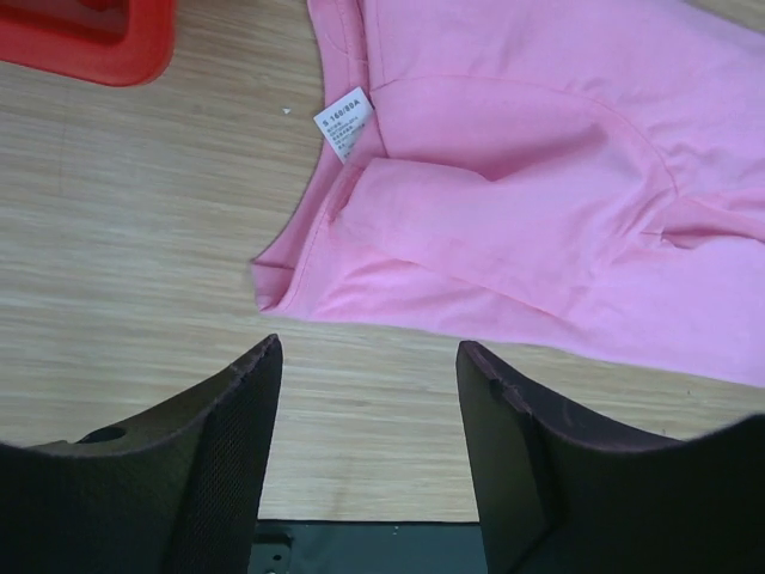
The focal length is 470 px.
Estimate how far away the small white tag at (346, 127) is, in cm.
25.6
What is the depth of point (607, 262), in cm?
32.4
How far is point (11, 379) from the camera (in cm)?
28.6
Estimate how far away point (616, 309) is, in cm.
34.2
